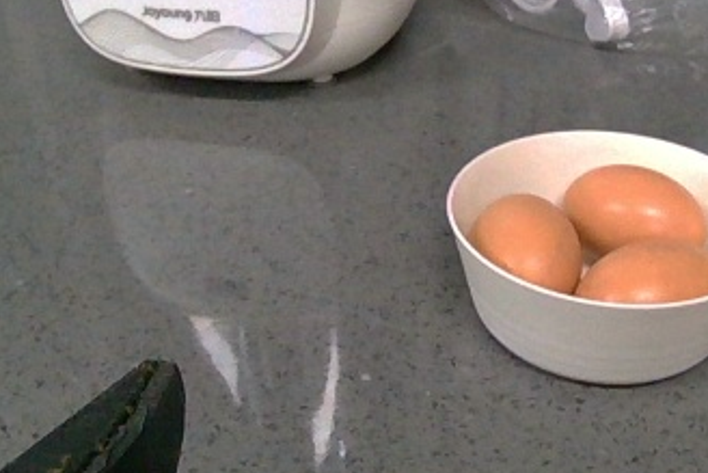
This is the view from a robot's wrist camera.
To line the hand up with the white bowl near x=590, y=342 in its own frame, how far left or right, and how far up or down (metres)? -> right 0.038; down 0.114
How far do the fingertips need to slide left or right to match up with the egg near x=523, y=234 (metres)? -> right 0.019
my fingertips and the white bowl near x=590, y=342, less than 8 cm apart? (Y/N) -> N
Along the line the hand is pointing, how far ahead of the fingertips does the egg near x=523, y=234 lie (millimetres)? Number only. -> 184
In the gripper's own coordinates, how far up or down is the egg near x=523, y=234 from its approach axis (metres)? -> down 0.098
